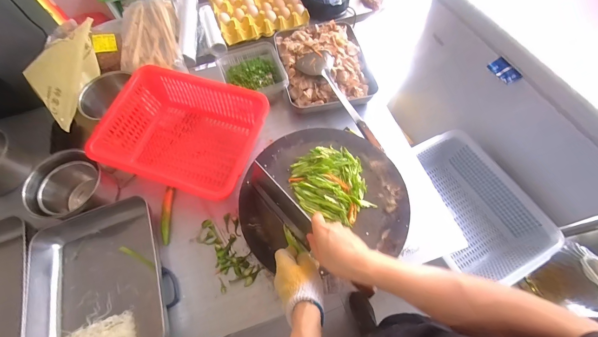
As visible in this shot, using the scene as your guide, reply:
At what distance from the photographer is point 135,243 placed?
597 millimetres

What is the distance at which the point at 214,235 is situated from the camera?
58.2 cm

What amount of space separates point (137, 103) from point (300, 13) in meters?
0.598

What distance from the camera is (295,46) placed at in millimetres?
753

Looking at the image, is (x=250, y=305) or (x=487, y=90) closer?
(x=250, y=305)

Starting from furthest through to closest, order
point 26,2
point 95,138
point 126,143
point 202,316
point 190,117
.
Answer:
point 26,2 > point 190,117 > point 126,143 > point 95,138 > point 202,316

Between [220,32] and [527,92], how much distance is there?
927 millimetres

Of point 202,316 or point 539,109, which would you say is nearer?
point 202,316

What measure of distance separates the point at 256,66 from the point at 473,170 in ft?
2.561

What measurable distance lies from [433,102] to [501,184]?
530 mm

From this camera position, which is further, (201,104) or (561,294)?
(561,294)

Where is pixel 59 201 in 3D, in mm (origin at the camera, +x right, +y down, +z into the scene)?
(-509, 71, 578)

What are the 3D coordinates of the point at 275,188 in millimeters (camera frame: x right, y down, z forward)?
(-43, 36, 493)

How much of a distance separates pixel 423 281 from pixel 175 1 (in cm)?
112.2

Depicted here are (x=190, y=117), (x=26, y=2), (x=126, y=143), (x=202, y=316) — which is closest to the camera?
(x=202, y=316)

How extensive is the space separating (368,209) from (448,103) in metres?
0.855

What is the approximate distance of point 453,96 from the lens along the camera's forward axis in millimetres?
1095

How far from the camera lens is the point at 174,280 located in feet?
1.796

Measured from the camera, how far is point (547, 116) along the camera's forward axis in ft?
2.367

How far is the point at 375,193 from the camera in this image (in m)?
0.568

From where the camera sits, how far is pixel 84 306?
20.30 inches

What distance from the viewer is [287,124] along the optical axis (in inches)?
29.16

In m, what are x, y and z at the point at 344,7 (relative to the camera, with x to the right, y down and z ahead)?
(0.165, -0.581, 0.980)
